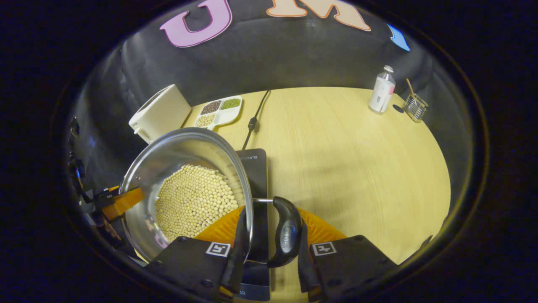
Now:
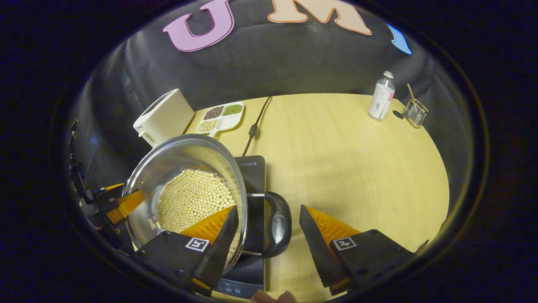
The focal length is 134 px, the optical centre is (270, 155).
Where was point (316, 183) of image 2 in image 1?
[319, 176]
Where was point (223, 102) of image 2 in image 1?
[221, 96]
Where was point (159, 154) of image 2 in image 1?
[157, 149]
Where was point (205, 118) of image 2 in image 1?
[202, 112]
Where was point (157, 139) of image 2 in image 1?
[153, 136]
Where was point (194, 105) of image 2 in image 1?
[191, 100]
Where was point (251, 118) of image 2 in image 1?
[250, 111]
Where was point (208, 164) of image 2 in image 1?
[208, 160]
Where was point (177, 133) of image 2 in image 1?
[174, 128]
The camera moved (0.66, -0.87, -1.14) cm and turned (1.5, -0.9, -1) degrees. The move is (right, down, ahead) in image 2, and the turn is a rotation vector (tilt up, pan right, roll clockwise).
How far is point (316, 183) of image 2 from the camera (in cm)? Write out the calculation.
Match in image 1: (319, 176)
Lens distortion: too large to triangulate
Depth by eye ≈ 25.7 cm
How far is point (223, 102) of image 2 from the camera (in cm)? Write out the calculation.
Match in image 1: (221, 96)
Lens distortion: too large to triangulate
Depth by eye ≈ 47.3 cm
